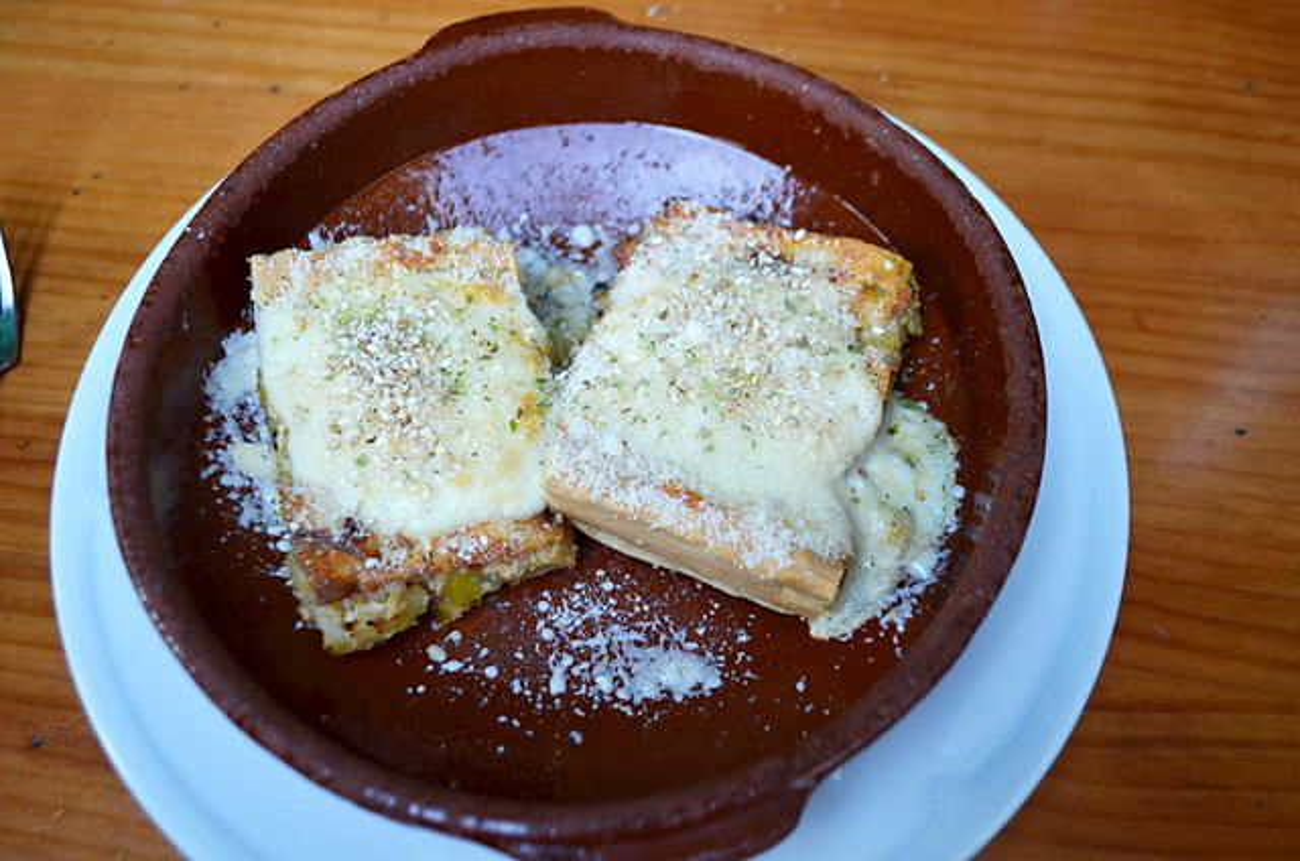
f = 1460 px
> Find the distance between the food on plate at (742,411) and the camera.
It's about 28.4cm away.
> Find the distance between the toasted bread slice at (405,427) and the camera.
It's about 27.9cm away.
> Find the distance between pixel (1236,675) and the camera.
It's about 29.4cm away.
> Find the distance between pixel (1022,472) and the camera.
It's about 26.4cm away.
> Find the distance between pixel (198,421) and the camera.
It's about 28.8cm away.
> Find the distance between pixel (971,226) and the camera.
It's about 29.5cm away.
